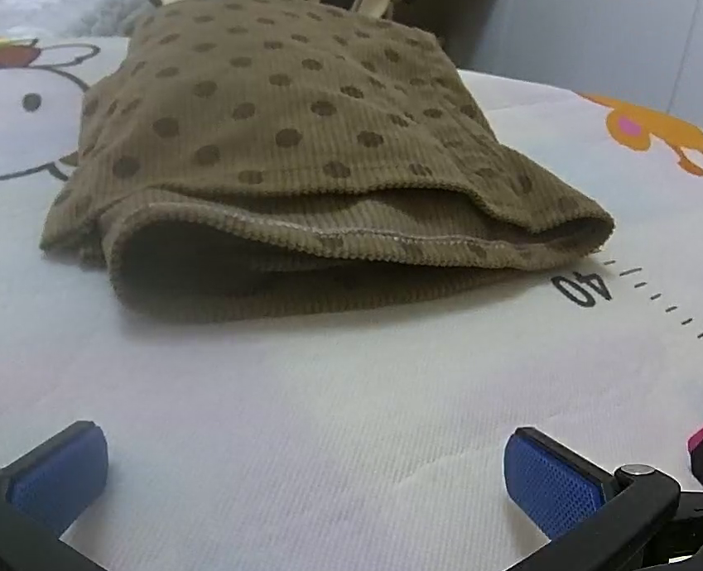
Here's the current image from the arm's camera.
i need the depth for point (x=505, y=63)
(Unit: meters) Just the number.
1.640
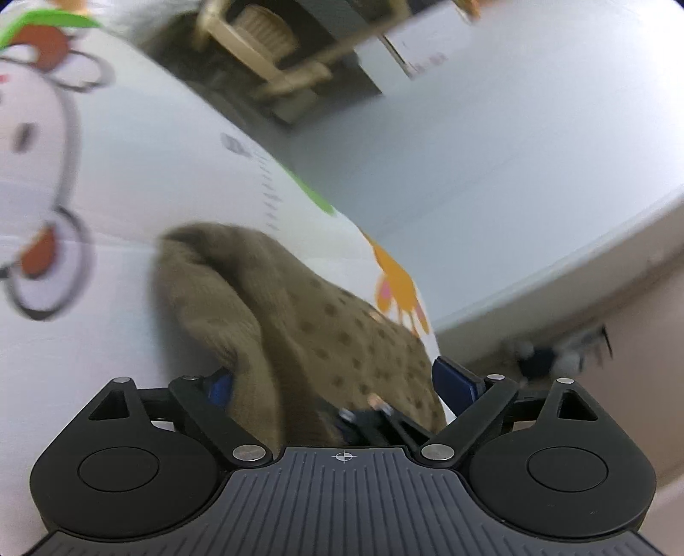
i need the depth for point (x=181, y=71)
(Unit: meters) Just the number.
0.944
